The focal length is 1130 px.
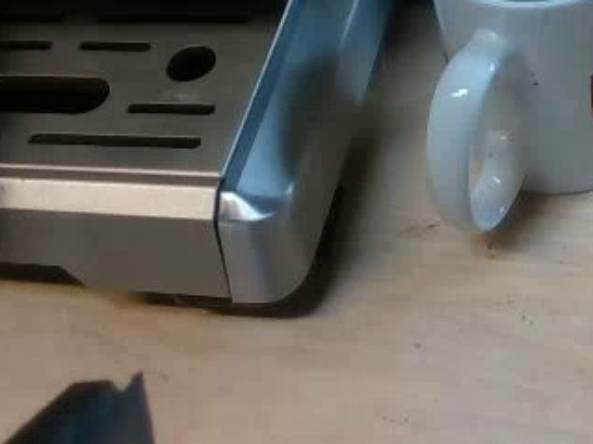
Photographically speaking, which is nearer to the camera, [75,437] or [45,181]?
[75,437]

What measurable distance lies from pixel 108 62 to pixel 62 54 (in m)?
0.02

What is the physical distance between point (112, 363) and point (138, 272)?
0.04 meters

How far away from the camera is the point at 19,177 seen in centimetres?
41.1

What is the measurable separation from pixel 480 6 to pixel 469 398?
0.421ft

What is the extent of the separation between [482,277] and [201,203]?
10.3 centimetres

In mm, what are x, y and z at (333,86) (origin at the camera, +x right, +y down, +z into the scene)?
(13, -50, 413)

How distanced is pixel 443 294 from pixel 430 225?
0.03 metres

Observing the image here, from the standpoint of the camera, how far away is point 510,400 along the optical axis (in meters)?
0.37

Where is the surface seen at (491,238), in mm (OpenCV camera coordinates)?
(71, 6, 412)

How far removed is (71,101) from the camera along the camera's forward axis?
439 mm

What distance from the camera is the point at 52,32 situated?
1.499 feet

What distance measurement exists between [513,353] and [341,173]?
0.10 meters

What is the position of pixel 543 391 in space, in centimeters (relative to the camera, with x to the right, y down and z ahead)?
(8.1, 5.6, 36.8)

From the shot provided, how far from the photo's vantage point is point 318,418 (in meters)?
0.38

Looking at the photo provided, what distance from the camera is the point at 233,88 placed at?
0.41 m

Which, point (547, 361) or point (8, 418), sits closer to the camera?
point (547, 361)

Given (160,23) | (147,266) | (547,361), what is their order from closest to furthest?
(547,361)
(147,266)
(160,23)

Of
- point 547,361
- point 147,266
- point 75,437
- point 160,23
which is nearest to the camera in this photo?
point 75,437

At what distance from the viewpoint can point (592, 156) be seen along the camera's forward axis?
39.9cm

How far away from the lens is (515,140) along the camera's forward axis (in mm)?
386

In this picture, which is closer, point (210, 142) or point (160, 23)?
point (210, 142)

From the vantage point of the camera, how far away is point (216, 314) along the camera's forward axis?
0.42 m
